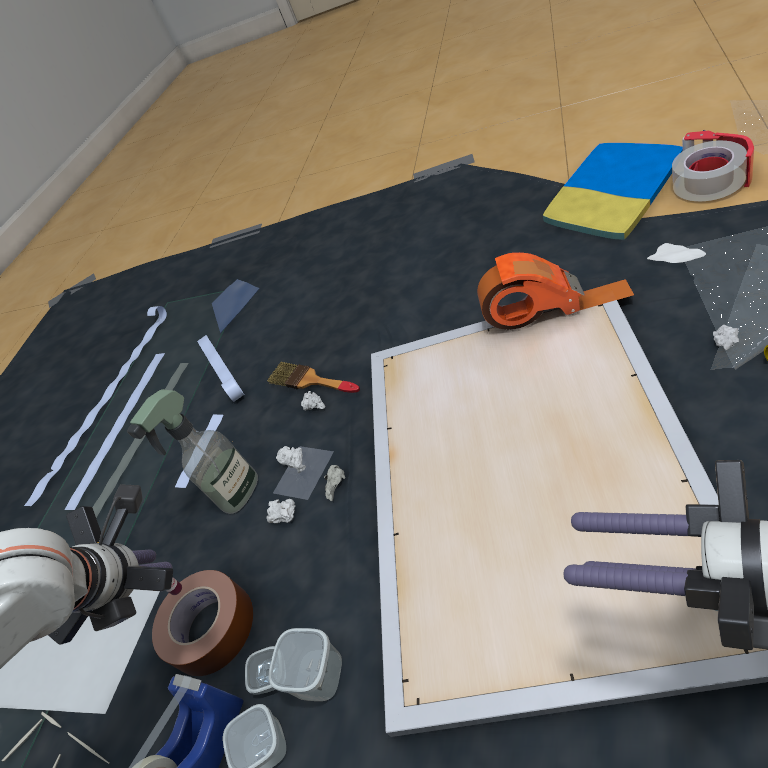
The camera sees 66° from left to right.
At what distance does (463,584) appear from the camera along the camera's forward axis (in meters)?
0.752

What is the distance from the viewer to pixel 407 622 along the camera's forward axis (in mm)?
744

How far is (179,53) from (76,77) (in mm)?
870

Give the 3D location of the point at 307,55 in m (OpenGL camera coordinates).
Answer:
(-0.340, 1.460, -2.641)

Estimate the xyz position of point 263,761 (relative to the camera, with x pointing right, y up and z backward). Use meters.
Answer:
(-0.137, -0.429, -0.675)

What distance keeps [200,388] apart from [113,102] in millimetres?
2186

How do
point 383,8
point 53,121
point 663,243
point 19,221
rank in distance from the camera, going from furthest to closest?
1. point 383,8
2. point 53,121
3. point 19,221
4. point 663,243

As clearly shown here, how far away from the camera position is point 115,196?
226.0 cm

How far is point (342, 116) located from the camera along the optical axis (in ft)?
6.602

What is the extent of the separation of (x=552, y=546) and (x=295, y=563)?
1.233 ft

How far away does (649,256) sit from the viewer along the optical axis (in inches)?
41.62

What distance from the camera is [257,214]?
5.673ft

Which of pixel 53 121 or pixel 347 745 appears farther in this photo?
pixel 53 121

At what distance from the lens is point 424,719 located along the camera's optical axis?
66.3cm

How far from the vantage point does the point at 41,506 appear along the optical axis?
1.176 metres

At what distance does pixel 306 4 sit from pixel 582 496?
312.9 centimetres

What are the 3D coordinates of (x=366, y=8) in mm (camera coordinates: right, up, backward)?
(-83, 1786, -2826)

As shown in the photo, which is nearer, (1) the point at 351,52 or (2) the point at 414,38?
(2) the point at 414,38

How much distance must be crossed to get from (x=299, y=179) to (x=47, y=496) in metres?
1.116

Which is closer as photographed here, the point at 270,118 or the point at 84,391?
the point at 84,391

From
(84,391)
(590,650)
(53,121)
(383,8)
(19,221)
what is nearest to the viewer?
(590,650)

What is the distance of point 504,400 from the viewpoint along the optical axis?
92.8cm

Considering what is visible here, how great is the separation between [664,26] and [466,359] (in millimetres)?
1299
